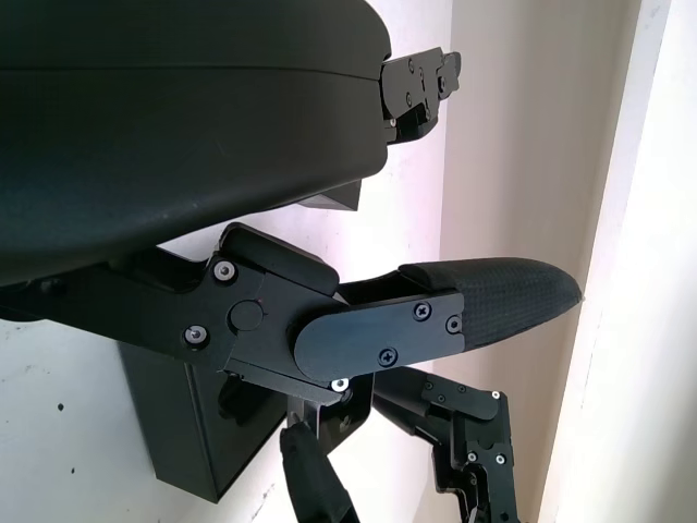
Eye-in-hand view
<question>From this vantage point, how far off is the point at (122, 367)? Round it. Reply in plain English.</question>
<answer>The point at (122, 367) sits about 15 centimeters away.</answer>
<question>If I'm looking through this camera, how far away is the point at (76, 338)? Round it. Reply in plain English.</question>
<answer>The point at (76, 338) sits about 13 centimeters away.</answer>
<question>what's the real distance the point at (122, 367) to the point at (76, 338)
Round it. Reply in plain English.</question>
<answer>Looks like 2 centimeters.</answer>
